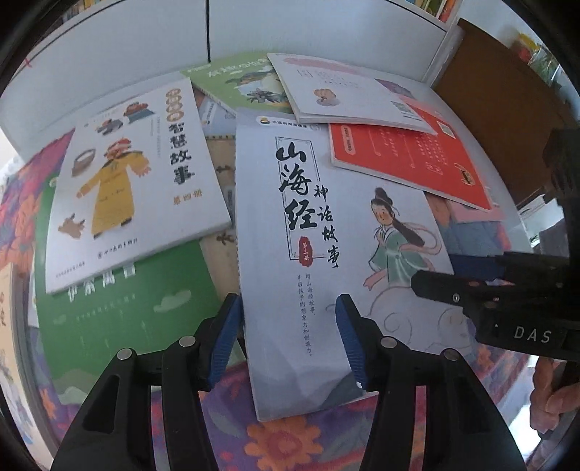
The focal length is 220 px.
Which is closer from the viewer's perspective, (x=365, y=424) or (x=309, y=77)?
(x=365, y=424)

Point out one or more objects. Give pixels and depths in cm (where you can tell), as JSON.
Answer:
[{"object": "pale book", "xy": [326, 261], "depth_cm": 13.7}, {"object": "red book", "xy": [409, 163], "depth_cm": 18.1}, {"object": "yellow-robe book", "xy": [137, 181], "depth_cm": 13.7}, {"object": "green book", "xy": [119, 319], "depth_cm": 10.5}, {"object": "floral cloth", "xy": [282, 438]}, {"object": "white book", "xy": [348, 94], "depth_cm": 19.1}]

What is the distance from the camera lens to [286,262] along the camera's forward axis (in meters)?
0.131

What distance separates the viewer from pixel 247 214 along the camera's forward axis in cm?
13.6

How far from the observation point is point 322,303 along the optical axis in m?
0.127

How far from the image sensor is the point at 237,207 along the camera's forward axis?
0.137m

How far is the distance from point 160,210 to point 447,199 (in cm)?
25.8

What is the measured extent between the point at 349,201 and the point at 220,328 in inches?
4.73

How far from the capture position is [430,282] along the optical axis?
0.394 ft

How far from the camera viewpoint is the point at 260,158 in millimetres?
151

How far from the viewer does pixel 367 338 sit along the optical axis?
7.8 centimetres

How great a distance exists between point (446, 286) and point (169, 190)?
0.625 feet

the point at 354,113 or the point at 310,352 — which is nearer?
the point at 310,352

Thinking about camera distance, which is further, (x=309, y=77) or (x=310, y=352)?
(x=309, y=77)

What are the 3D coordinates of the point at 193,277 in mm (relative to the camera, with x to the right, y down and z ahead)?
(-56, 22, 124)

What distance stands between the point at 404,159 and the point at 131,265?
24.0cm

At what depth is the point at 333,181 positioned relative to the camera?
6.24 inches

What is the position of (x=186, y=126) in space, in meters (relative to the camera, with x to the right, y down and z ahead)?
(-0.090, -0.102, 0.165)
